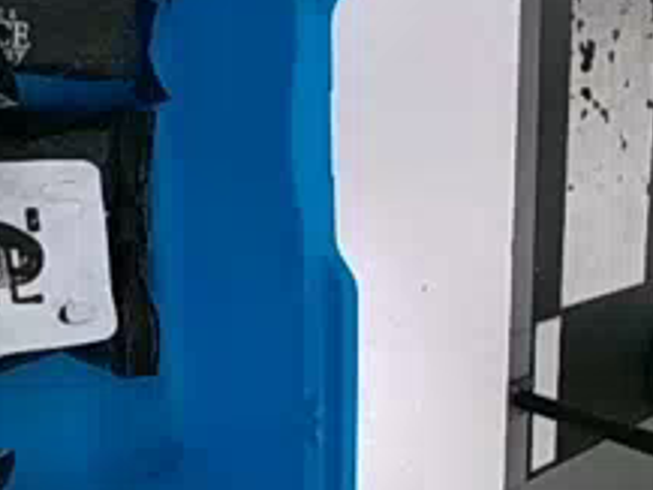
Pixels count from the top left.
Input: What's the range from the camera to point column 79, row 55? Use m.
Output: Estimated at 0.202 m.
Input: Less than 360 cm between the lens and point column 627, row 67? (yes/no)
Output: Yes.
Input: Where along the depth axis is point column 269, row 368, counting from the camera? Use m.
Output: Close to 0.215 m.
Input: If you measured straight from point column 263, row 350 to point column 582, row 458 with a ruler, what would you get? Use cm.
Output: Around 197.6 cm.
